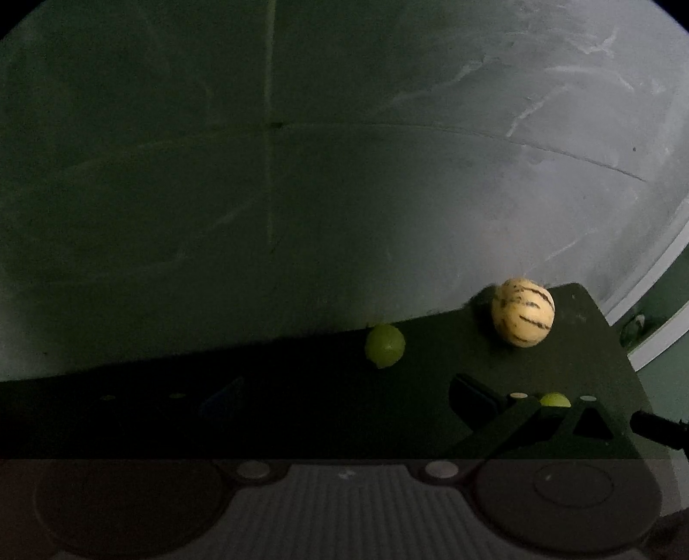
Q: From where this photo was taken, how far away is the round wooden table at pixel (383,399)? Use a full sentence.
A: I'd need a view that shows the round wooden table, and this one doesn't.
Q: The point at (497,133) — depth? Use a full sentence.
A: From where the picture was taken, the point at (497,133) is about 12.8 cm away.
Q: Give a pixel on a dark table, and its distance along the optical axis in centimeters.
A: (431,345), 21.9 cm
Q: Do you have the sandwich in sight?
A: No.
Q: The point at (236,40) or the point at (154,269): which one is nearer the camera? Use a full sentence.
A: Comparing how far the point at (236,40) and the point at (154,269) are from the camera, the nearer is the point at (236,40).
